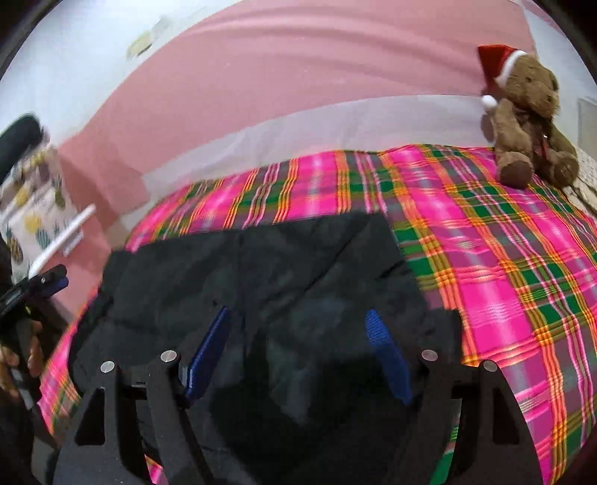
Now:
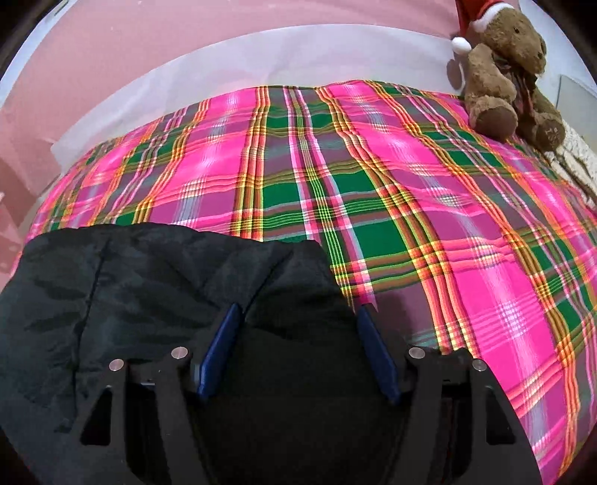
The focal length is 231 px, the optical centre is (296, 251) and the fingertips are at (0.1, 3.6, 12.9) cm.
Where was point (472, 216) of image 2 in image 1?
[478, 253]
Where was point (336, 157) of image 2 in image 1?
[396, 218]
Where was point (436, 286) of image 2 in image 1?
[447, 291]
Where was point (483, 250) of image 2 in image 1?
[481, 273]
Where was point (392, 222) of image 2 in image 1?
[426, 259]
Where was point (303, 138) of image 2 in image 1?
[375, 202]
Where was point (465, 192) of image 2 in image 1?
[479, 238]
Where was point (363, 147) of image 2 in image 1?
[413, 210]
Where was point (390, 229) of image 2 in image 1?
[424, 262]
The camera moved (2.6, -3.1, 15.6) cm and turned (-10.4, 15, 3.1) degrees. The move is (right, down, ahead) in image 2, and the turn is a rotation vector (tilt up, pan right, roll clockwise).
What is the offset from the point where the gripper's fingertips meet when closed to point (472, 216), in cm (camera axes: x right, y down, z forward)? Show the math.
Match in image 1: (478, 253)
Lens distortion: too large to triangulate
Depth by eye ≈ 17.9 cm
Right of the camera ≈ 17.6 cm
Down from the camera ≈ -3.5 cm
Offset = (right, down, depth) - fingertips = (17.6, -3.5, 17.9) - (0.1, 3.6, 12.9) = (17.5, -7.1, 5.0) cm
If I closed now, would that point be between the fingertips? no
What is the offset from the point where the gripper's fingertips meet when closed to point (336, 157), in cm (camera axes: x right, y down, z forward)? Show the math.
Match in image 1: (396, 218)
Lens distortion: too large to triangulate
Depth by eye ≈ 26.0 cm
Right of the camera ≈ 4.9 cm
Down from the camera ≈ -11.4 cm
Offset = (right, down, depth) - fingertips = (4.9, -11.4, 26.0) - (0.1, 3.6, 12.9) = (4.8, -15.0, 13.1) cm
If I closed now, would that point be between the fingertips? no
